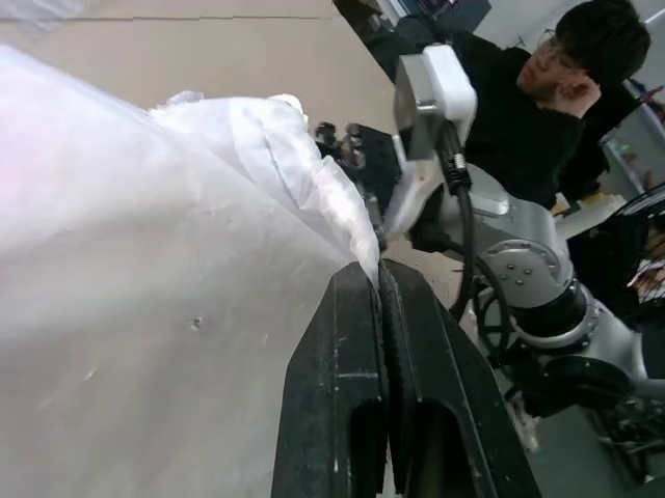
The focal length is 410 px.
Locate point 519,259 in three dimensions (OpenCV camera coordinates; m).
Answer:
(0.128, 0.006, 0.280)

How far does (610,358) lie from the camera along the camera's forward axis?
32.2 centimetres

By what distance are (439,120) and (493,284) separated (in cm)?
16.8

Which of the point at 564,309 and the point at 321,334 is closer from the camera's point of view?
the point at 321,334

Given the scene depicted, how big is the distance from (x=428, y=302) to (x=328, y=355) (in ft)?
0.071

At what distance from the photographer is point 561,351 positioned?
13.06 inches

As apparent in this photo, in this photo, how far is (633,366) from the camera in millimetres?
317

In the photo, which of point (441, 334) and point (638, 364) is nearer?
point (441, 334)

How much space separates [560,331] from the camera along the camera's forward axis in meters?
0.320

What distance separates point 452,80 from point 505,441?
14.7cm

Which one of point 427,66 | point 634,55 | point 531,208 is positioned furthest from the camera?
point 634,55

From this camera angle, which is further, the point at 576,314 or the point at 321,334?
the point at 576,314

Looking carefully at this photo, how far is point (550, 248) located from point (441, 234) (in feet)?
0.283

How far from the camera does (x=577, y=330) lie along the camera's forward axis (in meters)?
0.319

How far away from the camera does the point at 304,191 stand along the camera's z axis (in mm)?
116

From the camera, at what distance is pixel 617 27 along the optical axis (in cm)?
85.7

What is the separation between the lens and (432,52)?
175 mm

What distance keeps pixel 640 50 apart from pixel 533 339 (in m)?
0.881

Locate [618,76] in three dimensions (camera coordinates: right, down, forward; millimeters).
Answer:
(625, -383, 885)

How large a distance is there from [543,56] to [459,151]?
957mm

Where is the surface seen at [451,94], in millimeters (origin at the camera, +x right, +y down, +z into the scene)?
(47, -62, 161)

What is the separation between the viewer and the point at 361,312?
0.073m

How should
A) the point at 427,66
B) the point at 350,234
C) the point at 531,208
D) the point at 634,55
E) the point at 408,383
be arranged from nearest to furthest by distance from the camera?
the point at 408,383 < the point at 350,234 < the point at 427,66 < the point at 531,208 < the point at 634,55
